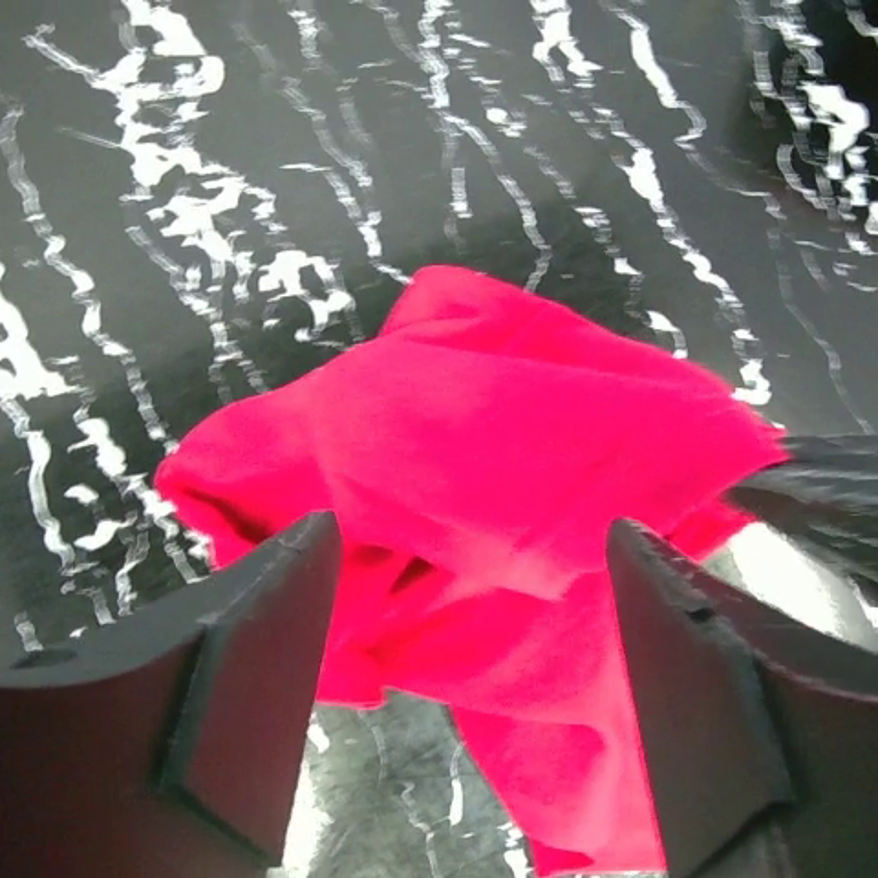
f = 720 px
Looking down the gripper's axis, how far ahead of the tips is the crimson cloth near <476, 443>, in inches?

2.1 in

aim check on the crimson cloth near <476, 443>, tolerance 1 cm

nope

